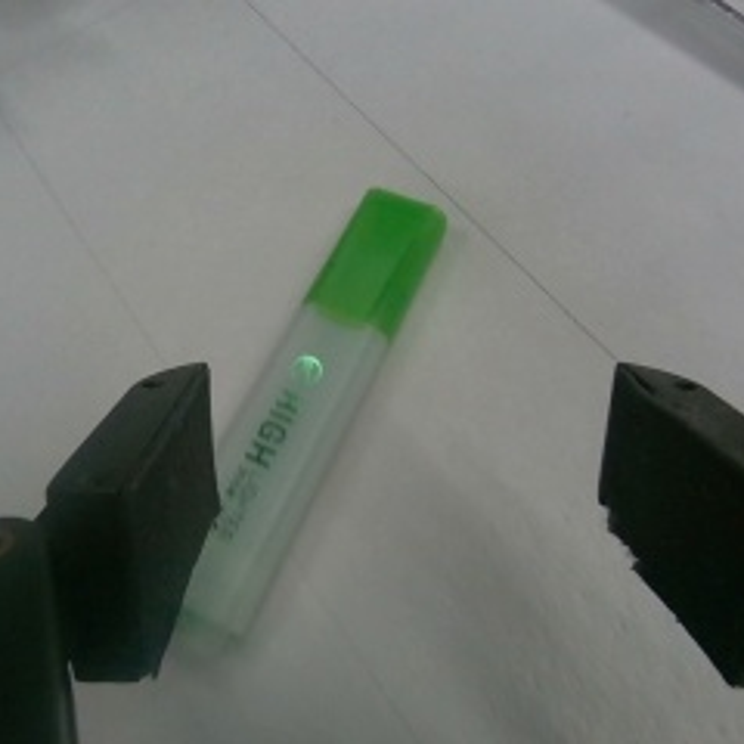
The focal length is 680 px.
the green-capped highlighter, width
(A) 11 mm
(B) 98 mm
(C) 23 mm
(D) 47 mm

C

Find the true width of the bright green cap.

22 mm

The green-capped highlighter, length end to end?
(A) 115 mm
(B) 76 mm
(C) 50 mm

A

